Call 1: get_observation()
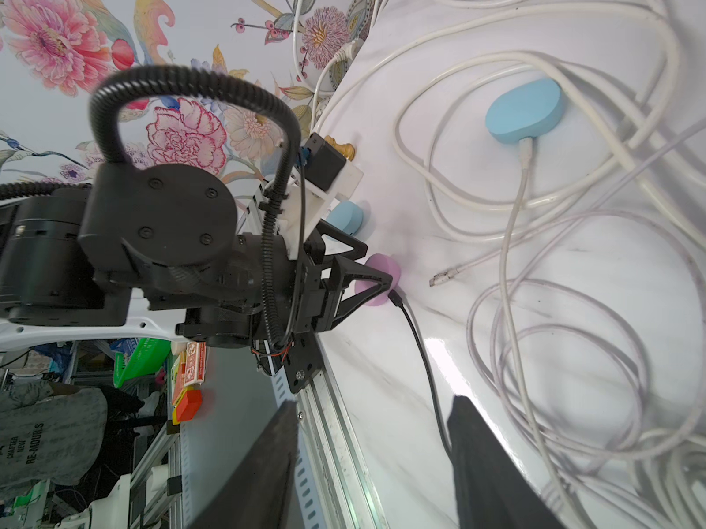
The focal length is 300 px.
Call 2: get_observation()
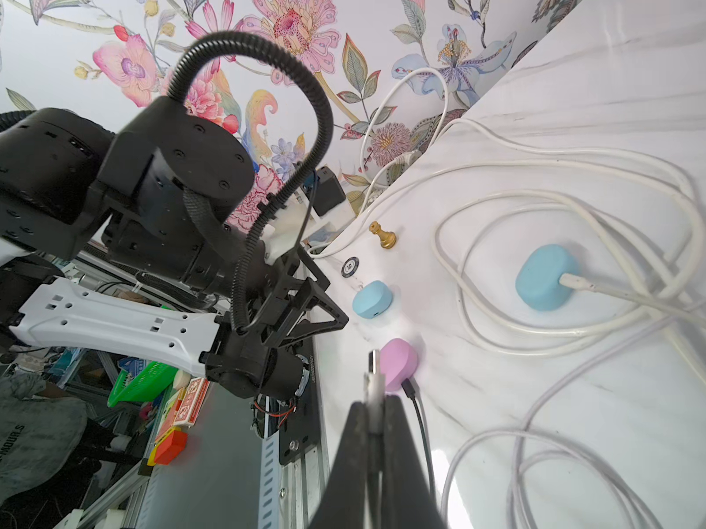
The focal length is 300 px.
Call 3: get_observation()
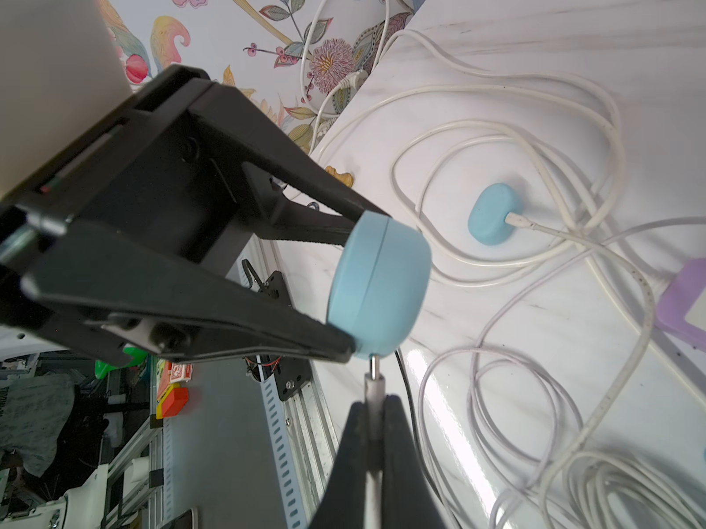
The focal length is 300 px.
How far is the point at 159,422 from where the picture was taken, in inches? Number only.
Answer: 28.6
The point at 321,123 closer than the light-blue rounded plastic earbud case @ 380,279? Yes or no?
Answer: No.
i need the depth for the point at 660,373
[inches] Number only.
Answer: 8.2
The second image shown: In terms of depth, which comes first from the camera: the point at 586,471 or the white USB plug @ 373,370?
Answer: white USB plug @ 373,370
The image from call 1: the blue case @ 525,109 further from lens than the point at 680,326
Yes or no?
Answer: Yes.
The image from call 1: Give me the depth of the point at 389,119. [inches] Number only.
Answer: 15.7
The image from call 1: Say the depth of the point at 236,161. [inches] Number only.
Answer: 24.4
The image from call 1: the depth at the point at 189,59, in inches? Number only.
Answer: 18.7
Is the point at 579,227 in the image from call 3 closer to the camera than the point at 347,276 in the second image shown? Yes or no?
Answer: Yes.
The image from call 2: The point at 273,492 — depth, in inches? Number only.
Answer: 15.8
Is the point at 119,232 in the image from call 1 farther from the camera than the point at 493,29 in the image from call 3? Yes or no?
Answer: No.
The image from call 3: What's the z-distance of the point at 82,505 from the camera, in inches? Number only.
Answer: 29.9
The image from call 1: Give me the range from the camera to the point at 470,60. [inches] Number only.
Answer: 12.5
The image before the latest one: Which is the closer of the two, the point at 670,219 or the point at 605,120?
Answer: point at 670,219
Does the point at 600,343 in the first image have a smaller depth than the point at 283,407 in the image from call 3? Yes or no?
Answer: Yes.
